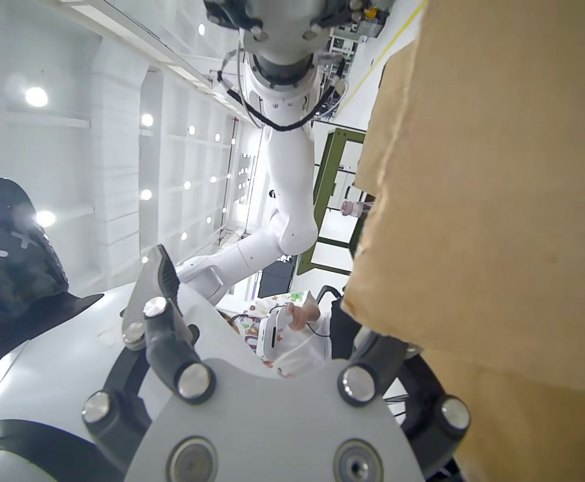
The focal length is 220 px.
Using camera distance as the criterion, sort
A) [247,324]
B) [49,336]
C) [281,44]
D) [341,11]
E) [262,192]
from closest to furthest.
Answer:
[341,11]
[281,44]
[49,336]
[247,324]
[262,192]

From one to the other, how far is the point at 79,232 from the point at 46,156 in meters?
1.303

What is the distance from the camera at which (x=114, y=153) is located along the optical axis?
12.896 ft

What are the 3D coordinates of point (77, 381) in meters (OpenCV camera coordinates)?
(-0.210, 0.154, 0.205)

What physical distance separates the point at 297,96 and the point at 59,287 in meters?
0.456

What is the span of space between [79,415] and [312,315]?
0.791m

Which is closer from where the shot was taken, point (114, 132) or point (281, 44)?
point (281, 44)

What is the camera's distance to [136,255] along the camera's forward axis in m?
4.694

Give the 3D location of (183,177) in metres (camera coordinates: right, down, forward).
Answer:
(-2.572, -1.381, 5.575)

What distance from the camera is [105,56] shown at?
3437mm

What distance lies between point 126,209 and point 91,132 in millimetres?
1480

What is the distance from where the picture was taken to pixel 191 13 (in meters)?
4.304

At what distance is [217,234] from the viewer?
7.247 meters

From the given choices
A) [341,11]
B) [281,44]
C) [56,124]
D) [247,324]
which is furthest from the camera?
[56,124]

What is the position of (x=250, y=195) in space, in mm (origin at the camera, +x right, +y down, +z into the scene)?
(-1085, -1166, 7169)

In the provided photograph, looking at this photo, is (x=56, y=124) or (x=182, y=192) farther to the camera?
(x=182, y=192)

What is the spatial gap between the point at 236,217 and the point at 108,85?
179.69 inches

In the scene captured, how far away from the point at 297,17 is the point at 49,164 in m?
4.847

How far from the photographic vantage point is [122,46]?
357.9 cm

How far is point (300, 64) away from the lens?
0.642 feet

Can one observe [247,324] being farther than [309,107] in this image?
Yes

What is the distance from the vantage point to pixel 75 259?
12.019ft

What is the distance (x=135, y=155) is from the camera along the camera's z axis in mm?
4294
